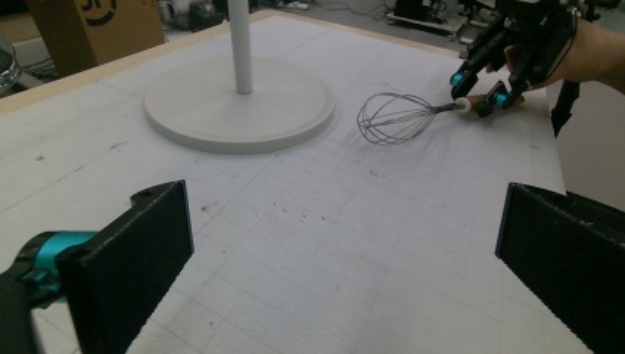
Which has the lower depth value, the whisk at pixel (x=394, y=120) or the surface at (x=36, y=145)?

surface at (x=36, y=145)

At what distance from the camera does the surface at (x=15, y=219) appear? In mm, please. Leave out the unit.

215

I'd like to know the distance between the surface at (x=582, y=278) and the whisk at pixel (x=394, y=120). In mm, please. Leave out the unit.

320

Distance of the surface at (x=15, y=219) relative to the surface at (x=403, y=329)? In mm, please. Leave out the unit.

262

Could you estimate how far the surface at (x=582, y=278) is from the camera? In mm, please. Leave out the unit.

63

